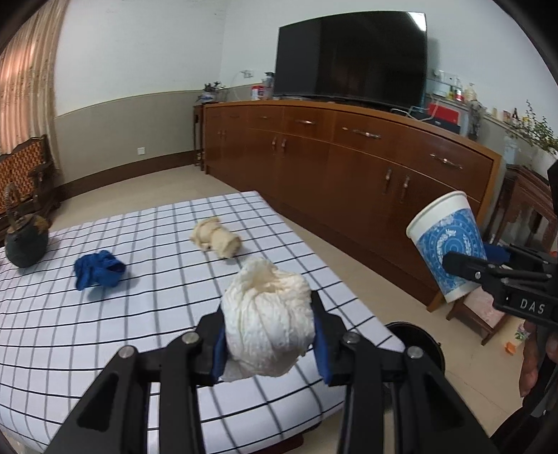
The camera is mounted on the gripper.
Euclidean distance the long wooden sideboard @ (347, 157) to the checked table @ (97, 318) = 109.4 centimeters.
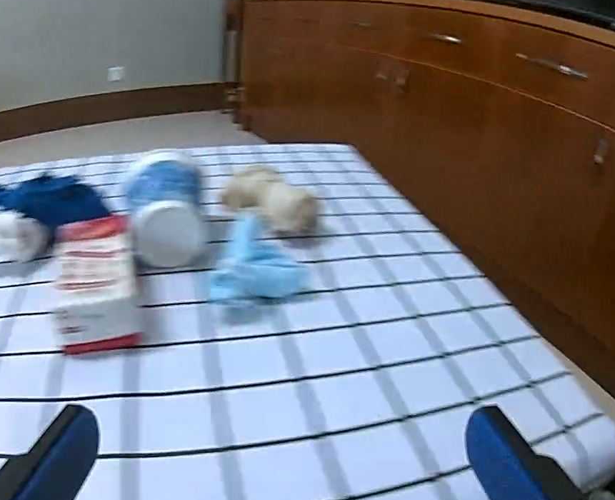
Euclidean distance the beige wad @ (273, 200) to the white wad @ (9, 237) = 21.5 centimeters.
